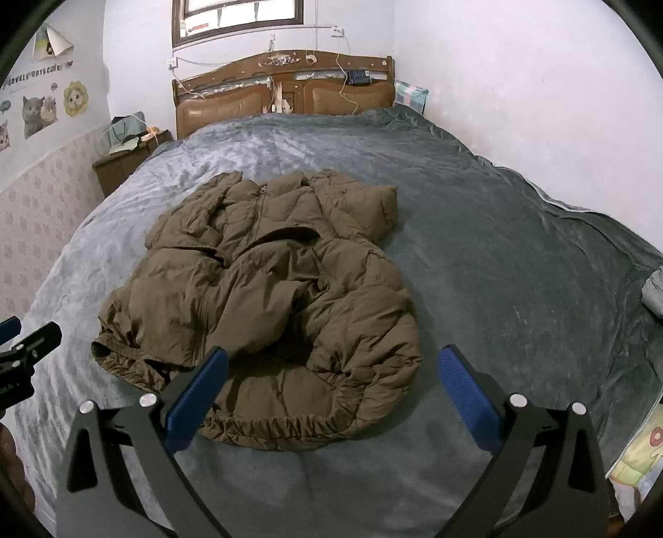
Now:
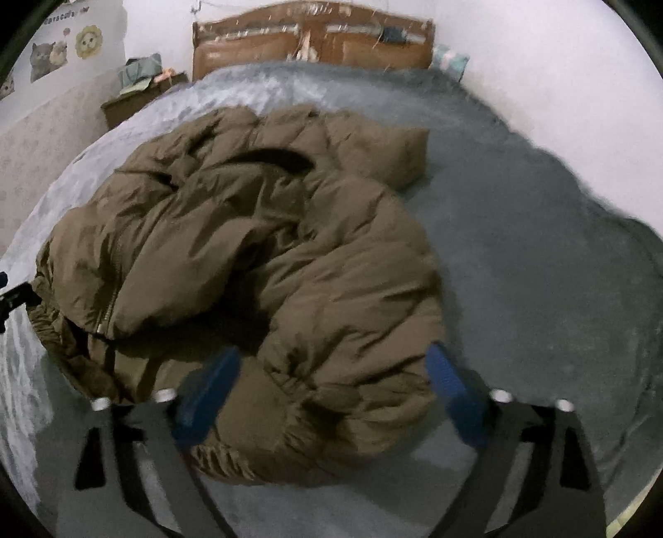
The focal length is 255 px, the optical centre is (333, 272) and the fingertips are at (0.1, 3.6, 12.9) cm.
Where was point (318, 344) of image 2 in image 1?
[348, 347]
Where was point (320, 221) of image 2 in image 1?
[331, 276]
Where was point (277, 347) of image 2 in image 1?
[322, 355]
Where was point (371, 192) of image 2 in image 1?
[361, 253]
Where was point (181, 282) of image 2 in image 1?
[260, 325]
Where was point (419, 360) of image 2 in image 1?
[403, 346]
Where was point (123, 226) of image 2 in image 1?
[203, 293]
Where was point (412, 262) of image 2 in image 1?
[392, 296]
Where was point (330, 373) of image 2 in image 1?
[356, 361]
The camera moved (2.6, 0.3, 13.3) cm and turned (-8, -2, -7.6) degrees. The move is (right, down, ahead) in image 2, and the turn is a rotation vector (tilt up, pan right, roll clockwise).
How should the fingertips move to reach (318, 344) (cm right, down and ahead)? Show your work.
Match in image 1: (348, 347)
Lens distortion: small
Corrected for the turn = (348, 347) rotated by (8, 2, 7.6) degrees = (349, 312)
Shift in y = 312 - 344 = -32 px
Pixels from centre = 312 - 272 = 40 px
Depth = (focal length * move down - pixels from centre * move ahead) / shift = (255 * 0.3 - 40 * 13.3) / (-32) = (76.5 - 532) / (-32) = -455.5 / (-32) = 14.2 cm
Right of the camera ~ -0.8 cm
Down from the camera ~ 4.2 cm
From the fingertips = (right, down, depth) - fingertips = (-0.8, 4.2, 14.2) - (0.1, 3.6, 12.9) = (-0.9, 0.6, 1.3) cm
Is that point where the fingertips would close? maybe
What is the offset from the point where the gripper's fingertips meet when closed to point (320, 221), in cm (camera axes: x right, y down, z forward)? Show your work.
Match in image 1: (331, 276)
Lens distortion: small
Corrected for the turn = (331, 276) rotated by (8, 2, 7.6) degrees = (342, 241)
Shift in x = 342 - 320 = 22 px
Pixels from centre = 342 - 333 = 9 px
Depth = (focal length * move right - pixels from centre * move ahead) / shift = (255 * 2.6 - 9 * 13.3) / 22 = (663 - 119.7) / 22 = 543.3 / 22 = 24.7 cm
Right of the camera = (x - centre x) * depth / focal length = (320 - 333) * 24.7 / 255 = -1.3 cm
Down from the camera = (y - centre y) * depth / focal length = (221 - 272) * 24.7 / 255 = -4.9 cm
From the fingertips = (right, down, depth) - fingertips = (-1.3, -4.9, 24.7) - (0.1, 3.6, 12.9) = (-1.4, -8.5, 11.8) cm
Is that point where the fingertips would close? no
